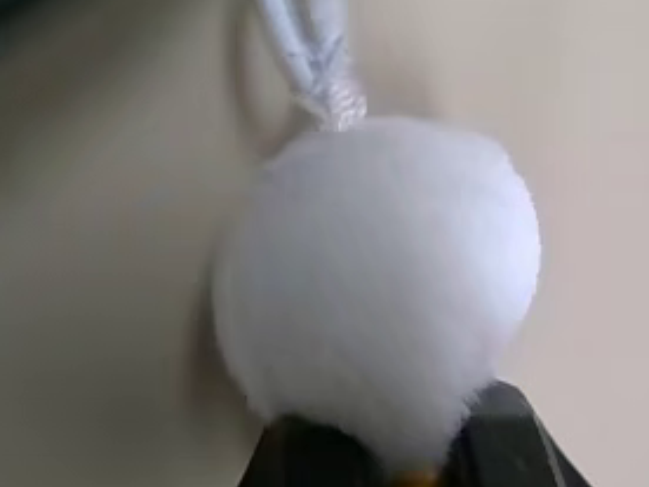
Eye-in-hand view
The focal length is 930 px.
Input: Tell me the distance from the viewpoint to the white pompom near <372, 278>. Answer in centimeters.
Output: 7.7cm
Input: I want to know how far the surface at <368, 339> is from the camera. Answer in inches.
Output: 3.0in
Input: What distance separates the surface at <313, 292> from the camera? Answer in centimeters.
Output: 7.9cm
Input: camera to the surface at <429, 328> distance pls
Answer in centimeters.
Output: 7.6cm
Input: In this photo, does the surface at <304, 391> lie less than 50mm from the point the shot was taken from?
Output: no
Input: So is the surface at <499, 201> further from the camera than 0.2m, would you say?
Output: no
